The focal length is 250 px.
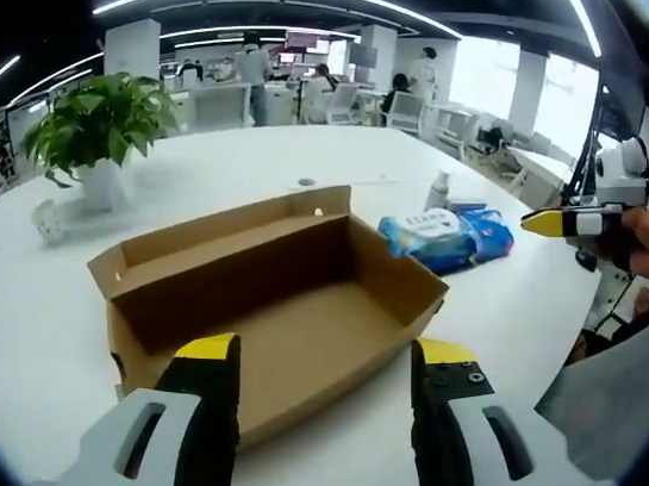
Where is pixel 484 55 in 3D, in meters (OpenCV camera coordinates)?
(3.459, -3.947, 3.433)

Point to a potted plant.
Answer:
(100,125)

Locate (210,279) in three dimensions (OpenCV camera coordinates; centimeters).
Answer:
(-11.3, 3.7, 23.2)

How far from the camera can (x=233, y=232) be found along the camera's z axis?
376 millimetres

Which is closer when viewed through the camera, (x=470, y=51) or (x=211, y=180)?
(x=211, y=180)

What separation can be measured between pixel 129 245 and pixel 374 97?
13.053 feet

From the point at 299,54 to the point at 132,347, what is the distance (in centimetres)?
387.1

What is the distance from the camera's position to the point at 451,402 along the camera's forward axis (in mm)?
54

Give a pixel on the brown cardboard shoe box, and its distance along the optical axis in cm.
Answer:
(285,304), 29.7 cm

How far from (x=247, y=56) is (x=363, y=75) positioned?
6.702 feet

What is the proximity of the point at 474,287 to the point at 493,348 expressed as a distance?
113 mm

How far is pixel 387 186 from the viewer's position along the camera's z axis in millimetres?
598

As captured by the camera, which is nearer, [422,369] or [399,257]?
[422,369]

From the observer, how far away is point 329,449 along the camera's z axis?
172 millimetres

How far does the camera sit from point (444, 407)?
0.053 m

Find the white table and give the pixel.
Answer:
(23,316)

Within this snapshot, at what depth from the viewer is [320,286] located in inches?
12.79

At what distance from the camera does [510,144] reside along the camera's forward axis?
3.432 metres

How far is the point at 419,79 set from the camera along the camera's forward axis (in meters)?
2.808

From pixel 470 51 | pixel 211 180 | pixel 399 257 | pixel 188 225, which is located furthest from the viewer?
pixel 470 51
